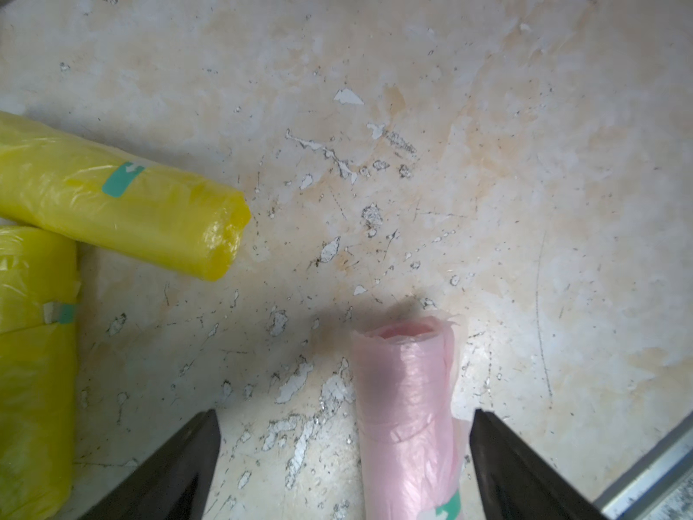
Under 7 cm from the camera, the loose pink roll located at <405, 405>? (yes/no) no
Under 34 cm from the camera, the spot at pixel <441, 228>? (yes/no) yes
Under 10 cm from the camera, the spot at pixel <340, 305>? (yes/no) no
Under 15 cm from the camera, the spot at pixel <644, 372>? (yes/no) no
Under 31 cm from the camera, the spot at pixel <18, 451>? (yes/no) yes
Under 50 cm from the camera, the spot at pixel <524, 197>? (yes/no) yes
